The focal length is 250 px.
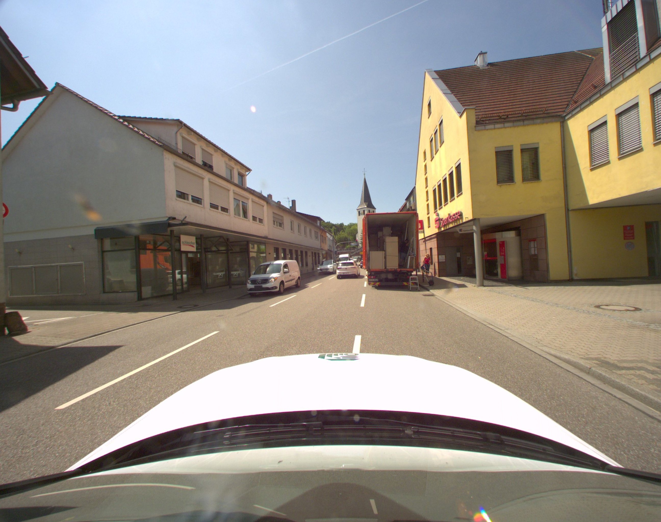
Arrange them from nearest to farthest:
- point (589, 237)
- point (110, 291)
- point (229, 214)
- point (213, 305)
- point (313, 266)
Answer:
point (213, 305)
point (589, 237)
point (110, 291)
point (229, 214)
point (313, 266)

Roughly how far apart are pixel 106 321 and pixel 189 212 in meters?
6.47

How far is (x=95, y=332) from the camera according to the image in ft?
21.2

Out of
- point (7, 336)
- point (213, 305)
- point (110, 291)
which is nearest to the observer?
point (7, 336)

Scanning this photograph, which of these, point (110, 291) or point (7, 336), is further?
point (110, 291)

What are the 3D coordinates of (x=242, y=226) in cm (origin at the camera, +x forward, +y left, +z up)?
(1727, 644, 224)

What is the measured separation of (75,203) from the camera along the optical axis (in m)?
12.1

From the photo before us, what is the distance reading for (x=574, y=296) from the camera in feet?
25.1

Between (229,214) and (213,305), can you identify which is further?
(229,214)

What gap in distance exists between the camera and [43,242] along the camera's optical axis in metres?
12.5

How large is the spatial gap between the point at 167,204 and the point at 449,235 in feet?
54.0

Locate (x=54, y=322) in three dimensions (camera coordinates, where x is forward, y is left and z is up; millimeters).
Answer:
(7562, 8576, -1912)

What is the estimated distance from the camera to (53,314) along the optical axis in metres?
9.08

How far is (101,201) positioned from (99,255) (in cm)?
259

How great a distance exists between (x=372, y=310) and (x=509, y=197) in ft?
28.3

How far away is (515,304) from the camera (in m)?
7.26

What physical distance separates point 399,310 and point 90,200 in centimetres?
1507

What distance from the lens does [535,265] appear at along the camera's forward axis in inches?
462

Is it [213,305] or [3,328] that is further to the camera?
[213,305]

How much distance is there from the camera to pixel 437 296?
10.0 meters

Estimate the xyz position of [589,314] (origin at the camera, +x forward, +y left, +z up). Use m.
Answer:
(5.73, -5.89, -1.25)

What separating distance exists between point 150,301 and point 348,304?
9.78 m

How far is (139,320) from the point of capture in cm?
778
